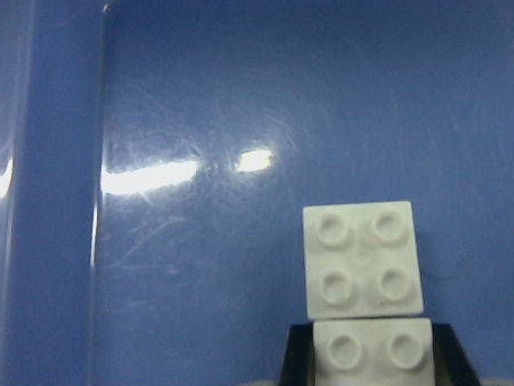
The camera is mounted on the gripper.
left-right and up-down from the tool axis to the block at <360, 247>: left by 0.4 centimetres and up by 3.6 centimetres
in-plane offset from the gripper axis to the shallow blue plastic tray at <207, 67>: left by 5.7 centimetres and up by 9.1 centimetres
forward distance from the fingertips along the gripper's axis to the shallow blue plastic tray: 4.2 centimetres
